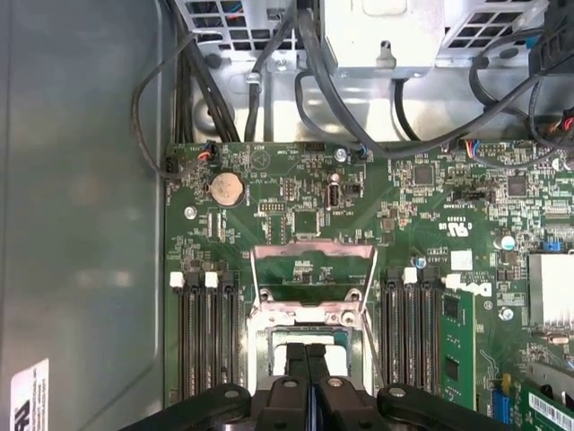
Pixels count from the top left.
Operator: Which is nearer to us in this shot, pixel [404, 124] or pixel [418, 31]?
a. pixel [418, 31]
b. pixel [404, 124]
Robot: a
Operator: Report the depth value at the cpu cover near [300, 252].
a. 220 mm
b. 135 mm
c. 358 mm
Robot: a
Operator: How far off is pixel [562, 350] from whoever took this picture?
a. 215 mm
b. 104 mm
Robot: a
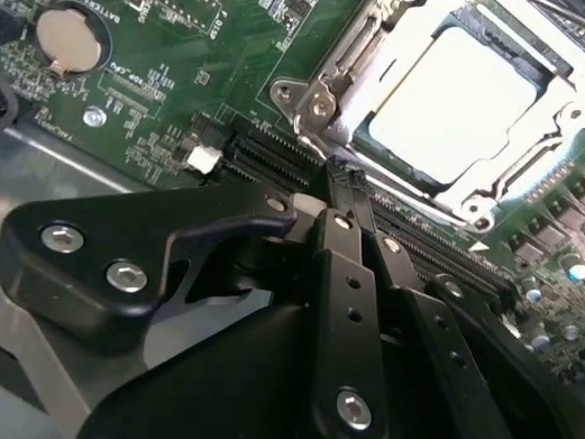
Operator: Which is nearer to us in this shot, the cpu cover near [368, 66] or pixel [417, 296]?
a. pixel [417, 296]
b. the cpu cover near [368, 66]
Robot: a
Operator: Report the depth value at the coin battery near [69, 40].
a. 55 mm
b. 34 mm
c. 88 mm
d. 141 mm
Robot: d
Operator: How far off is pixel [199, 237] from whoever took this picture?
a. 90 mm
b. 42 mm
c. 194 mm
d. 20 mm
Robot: a
